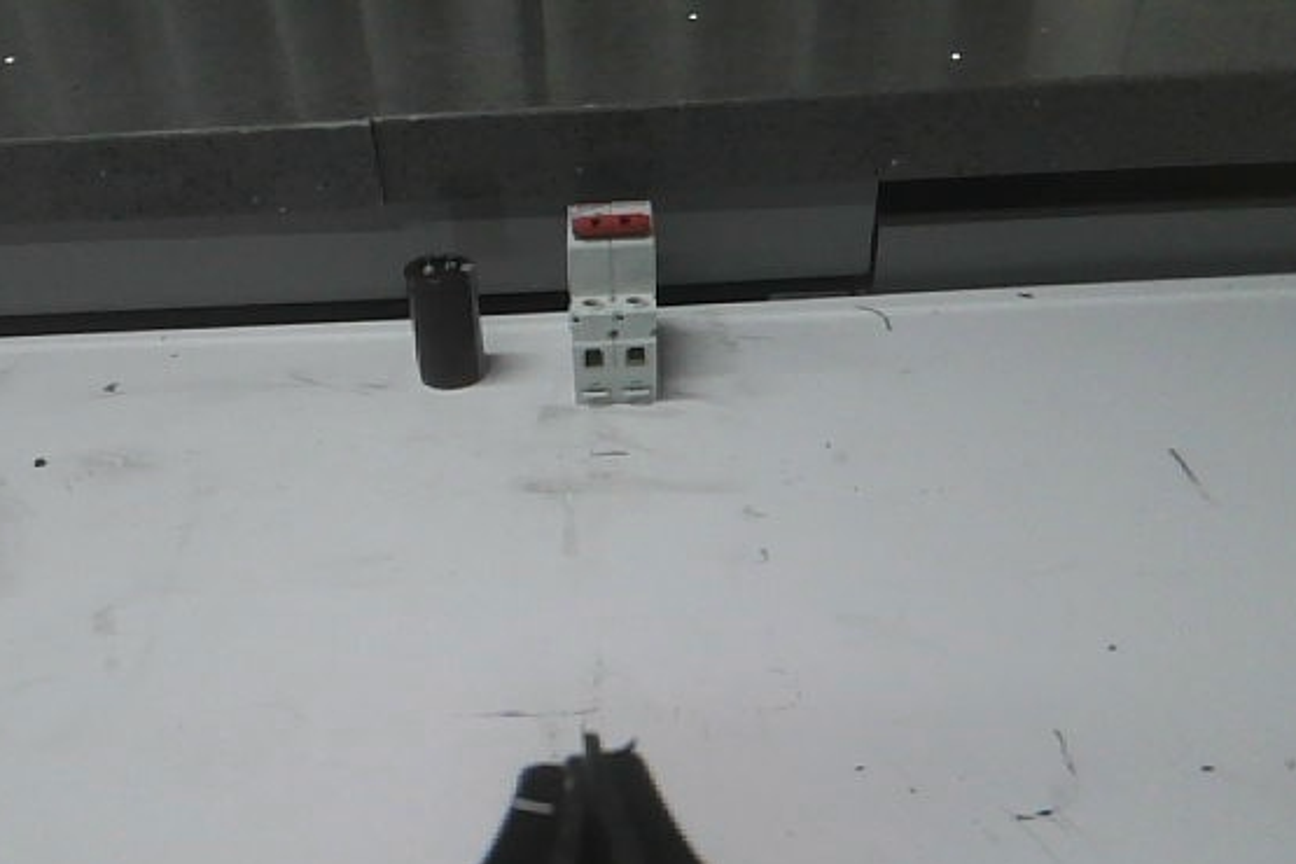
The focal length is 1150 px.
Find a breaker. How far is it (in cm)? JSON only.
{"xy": [612, 239], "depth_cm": 46.8}
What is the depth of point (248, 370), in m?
0.544
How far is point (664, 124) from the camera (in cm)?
50.8
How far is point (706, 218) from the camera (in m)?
0.543
